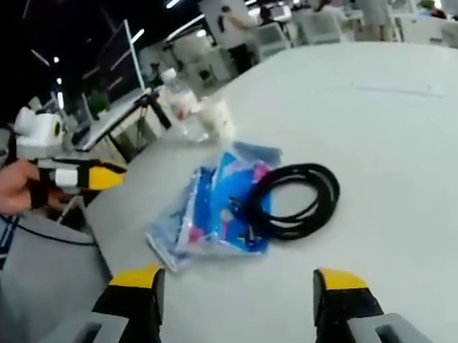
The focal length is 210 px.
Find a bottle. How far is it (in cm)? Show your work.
Position in the image: (182, 98)
Edges: (171, 109), (197, 101)
Size in the image = sqrt((197 - 171)**2 + (109 - 101)**2) = 27 px
Real size ~ 5.7 cm
Distance = focal length * real size / size in the image = 210 * 5.7 / 27 = 44.3 cm
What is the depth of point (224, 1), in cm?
320.3
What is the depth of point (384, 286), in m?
0.122
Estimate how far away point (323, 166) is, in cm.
23.9
